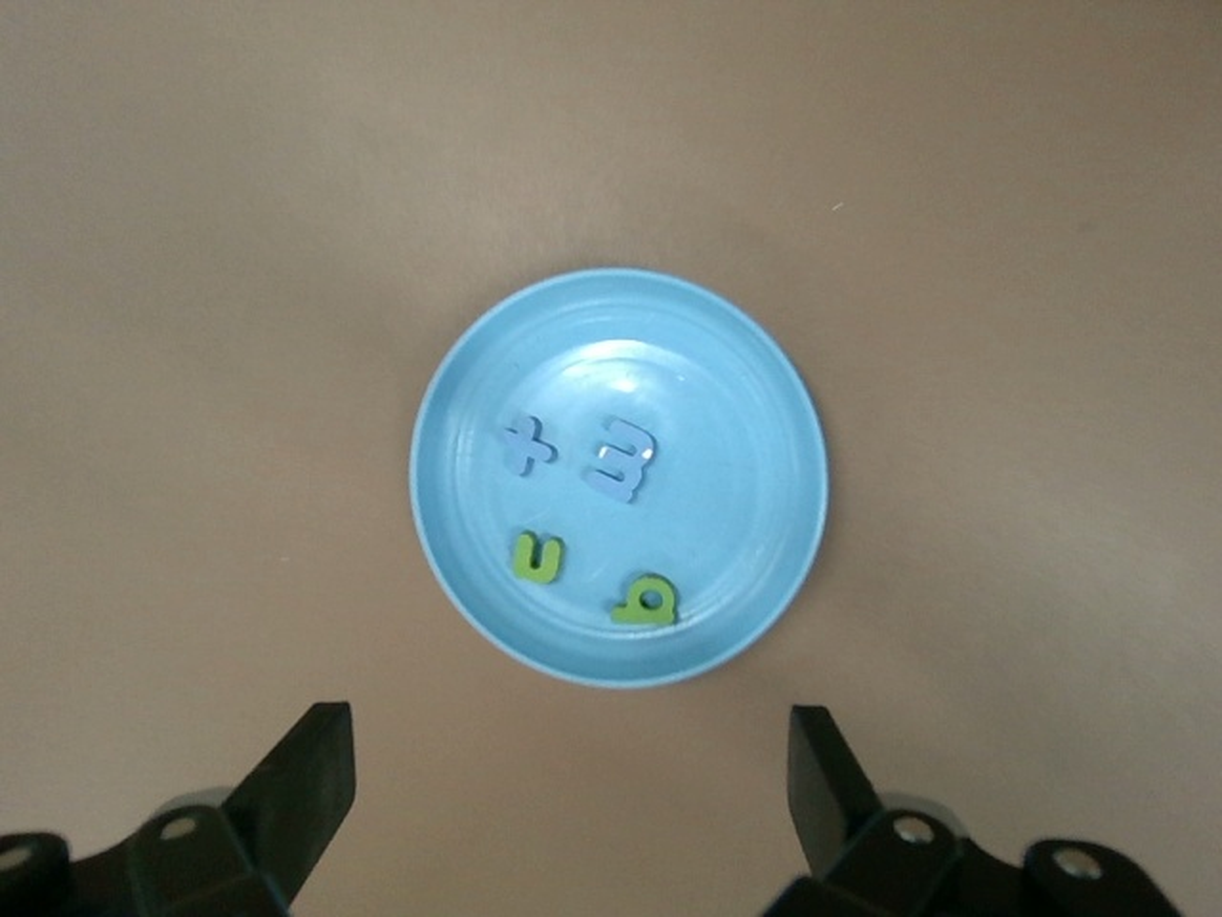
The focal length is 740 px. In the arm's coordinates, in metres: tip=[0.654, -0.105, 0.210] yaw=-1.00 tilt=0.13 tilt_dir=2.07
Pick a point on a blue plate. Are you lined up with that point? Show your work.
Blue plate: pixel (764, 402)
Going straight down, the gripper lands at: (653, 557)
Offset right in the image ~ 0.054 m
Offset up in the image ~ 0.076 m
Image right, in the arm's axes = (cos(yaw), sin(yaw)) = (cos(-1.00), sin(-1.00)) = (0.540, -0.841)
Image up, in the arm's axes = (-sin(yaw), cos(yaw)) = (0.841, 0.540)
Move = offset right * image right + offset up * image up = 0.054 * (0.540, -0.841) + 0.076 * (0.841, 0.540) = (0.093, -0.004) m
New position = tip + move = (0.654, -0.105) + (0.093, -0.004) = (0.747, -0.109) m
Length of the move = sqrt(0.093**2 + (-0.004)**2) = 0.093 m
Lined up (within 0.02 m)? 0.093 >= 0.02, so no
